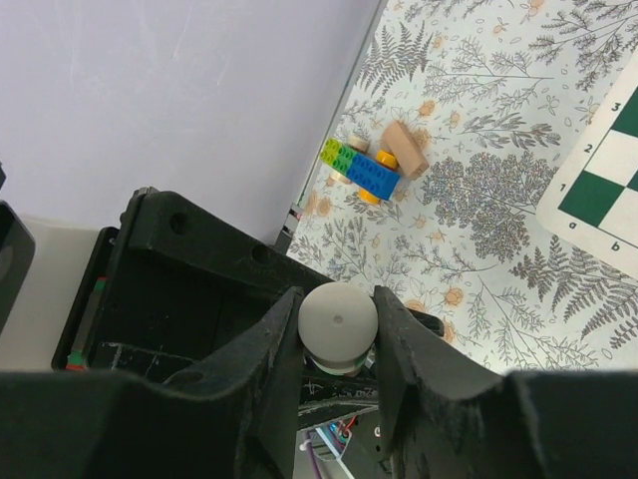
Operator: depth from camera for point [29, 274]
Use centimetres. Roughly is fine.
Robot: 13
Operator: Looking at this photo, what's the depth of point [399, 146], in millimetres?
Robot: 502
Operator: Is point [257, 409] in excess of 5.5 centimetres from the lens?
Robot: Yep
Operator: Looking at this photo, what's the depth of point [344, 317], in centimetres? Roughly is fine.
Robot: 12
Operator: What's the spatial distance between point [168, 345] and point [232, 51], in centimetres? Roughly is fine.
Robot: 54
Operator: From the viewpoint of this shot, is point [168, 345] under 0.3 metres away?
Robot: Yep
